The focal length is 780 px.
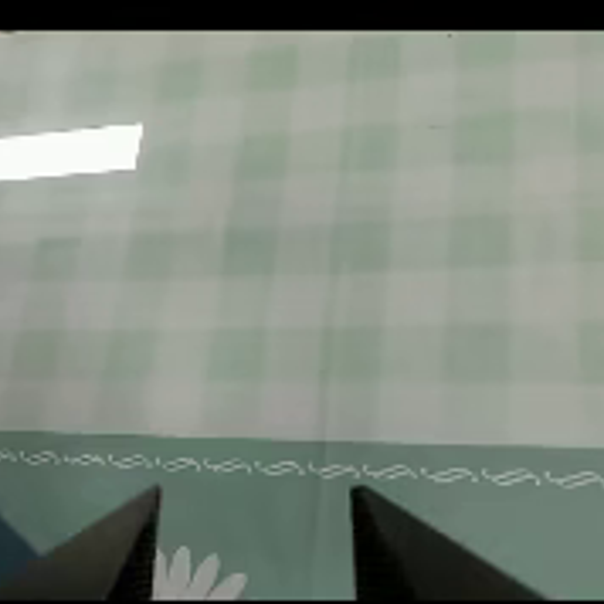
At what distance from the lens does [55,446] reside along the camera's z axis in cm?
53.8

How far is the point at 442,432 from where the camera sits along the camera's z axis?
1.581 feet

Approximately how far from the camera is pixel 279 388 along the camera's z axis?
519mm

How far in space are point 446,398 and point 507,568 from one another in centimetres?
10.7

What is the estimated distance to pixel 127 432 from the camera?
0.530 m

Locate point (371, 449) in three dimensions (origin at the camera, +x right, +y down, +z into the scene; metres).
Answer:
(0.044, 0.093, 0.488)

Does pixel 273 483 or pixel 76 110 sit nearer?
pixel 273 483

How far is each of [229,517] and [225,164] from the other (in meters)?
0.268

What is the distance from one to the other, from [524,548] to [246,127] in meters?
0.364

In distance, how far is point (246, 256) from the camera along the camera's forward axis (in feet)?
1.851

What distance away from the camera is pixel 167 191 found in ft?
1.982

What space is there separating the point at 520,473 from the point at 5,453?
0.353 metres

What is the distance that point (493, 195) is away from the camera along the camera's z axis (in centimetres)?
53.8

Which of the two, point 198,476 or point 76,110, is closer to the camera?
point 198,476

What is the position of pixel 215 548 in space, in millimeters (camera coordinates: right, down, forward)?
(-55, 157, 484)

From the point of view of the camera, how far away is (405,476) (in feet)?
1.562

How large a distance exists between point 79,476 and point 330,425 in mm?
179

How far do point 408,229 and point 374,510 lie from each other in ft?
1.262

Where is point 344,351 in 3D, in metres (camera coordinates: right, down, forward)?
(0.028, 0.033, 0.519)

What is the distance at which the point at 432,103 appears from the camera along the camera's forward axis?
57.8 centimetres
